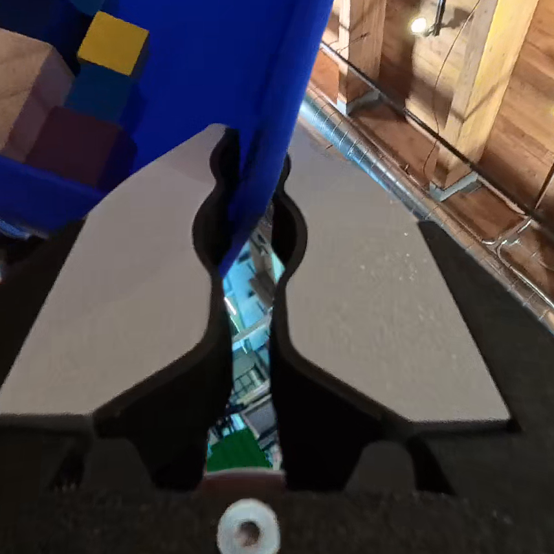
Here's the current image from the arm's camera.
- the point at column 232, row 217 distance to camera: 4.4in
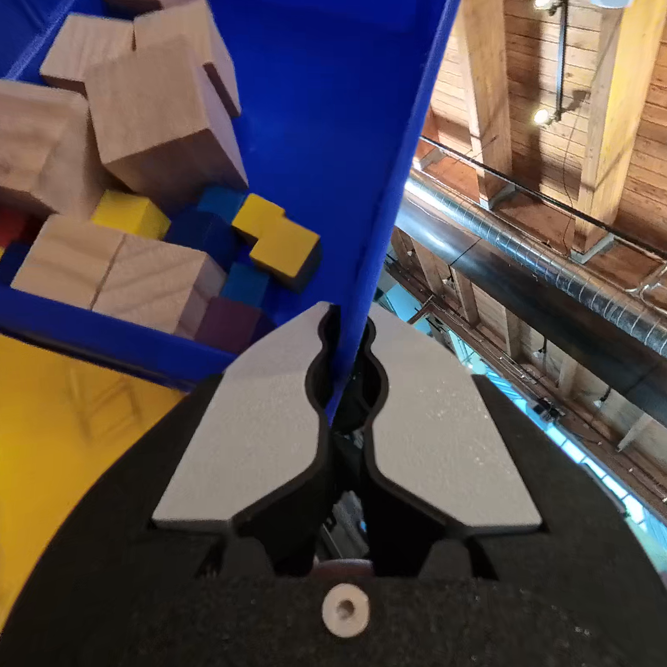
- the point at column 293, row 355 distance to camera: 4.0in
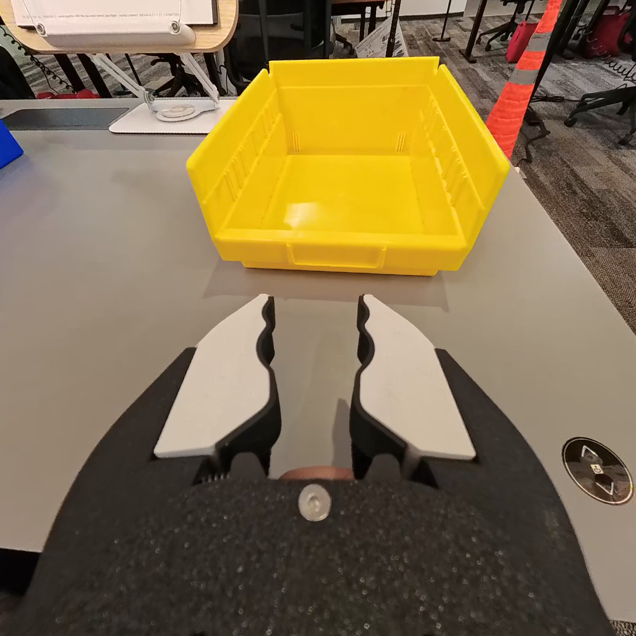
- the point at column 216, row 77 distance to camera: 84.4in
